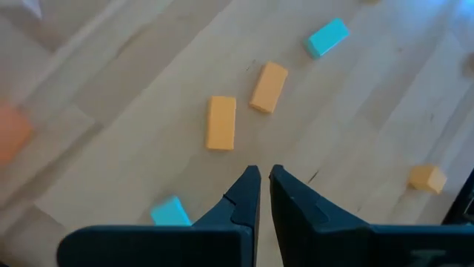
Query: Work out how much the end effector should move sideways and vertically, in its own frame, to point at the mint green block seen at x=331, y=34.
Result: right: 4.8 in, up: 3.0 in
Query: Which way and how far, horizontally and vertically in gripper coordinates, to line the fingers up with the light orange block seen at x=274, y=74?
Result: right: 1.4 in, up: 0.9 in
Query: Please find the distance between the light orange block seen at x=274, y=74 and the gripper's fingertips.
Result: roughly 9.2 in
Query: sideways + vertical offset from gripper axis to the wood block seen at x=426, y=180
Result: right: 10.7 in, down: 5.1 in
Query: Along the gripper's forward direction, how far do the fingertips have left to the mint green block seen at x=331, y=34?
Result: roughly 10.9 in
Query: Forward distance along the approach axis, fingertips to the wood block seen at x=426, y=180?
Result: roughly 8.5 in
